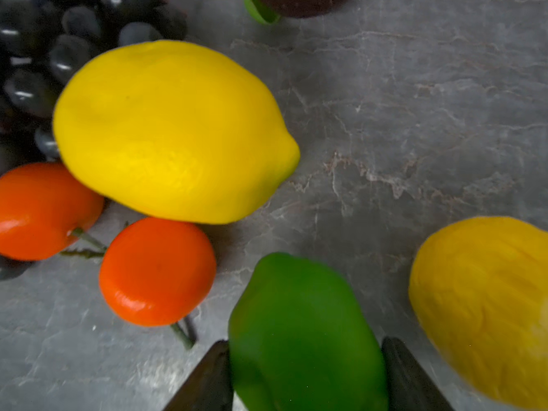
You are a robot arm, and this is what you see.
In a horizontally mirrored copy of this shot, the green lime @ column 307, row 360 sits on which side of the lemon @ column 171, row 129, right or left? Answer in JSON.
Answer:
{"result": "left"}
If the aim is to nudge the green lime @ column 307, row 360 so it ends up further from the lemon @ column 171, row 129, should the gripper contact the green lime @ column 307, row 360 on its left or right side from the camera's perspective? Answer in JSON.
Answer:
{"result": "left"}
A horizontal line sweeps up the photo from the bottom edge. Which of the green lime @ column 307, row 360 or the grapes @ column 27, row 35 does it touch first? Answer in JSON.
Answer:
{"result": "the green lime"}
